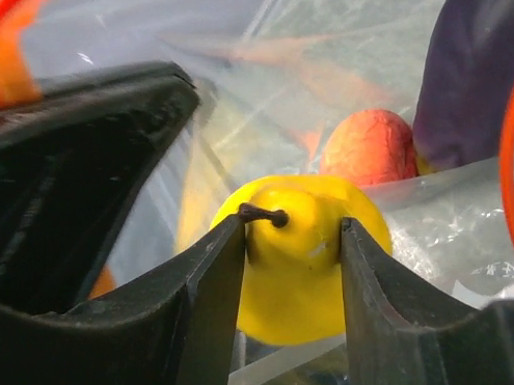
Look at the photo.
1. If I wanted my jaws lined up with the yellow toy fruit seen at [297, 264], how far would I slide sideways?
0.1 inches to the right
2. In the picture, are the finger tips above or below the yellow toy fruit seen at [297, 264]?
above
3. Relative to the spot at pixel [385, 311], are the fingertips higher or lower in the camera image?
higher
